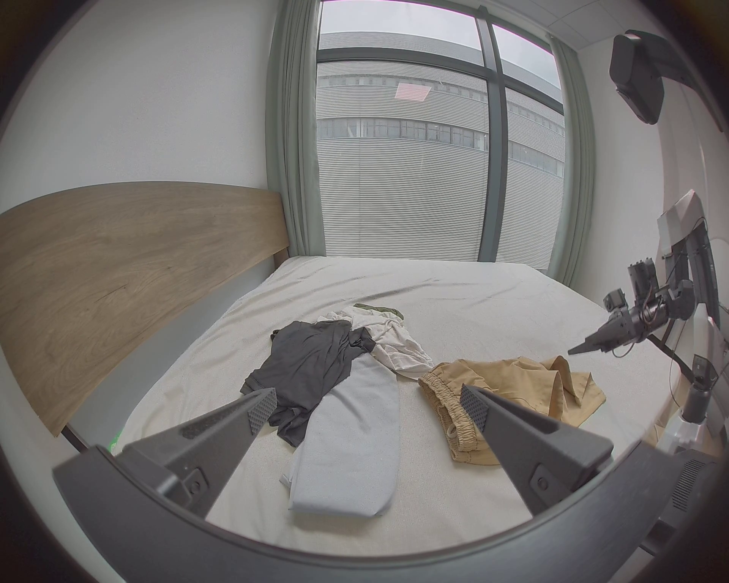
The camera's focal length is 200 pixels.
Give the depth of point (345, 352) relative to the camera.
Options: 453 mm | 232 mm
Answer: 453 mm
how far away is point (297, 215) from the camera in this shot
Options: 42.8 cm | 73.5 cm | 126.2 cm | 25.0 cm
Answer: 126.2 cm
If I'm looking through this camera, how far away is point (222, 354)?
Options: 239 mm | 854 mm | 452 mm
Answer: 452 mm
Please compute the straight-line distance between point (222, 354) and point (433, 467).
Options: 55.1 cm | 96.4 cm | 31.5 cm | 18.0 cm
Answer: 55.1 cm
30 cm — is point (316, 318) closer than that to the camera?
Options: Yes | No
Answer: No
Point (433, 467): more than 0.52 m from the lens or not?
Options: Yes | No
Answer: No
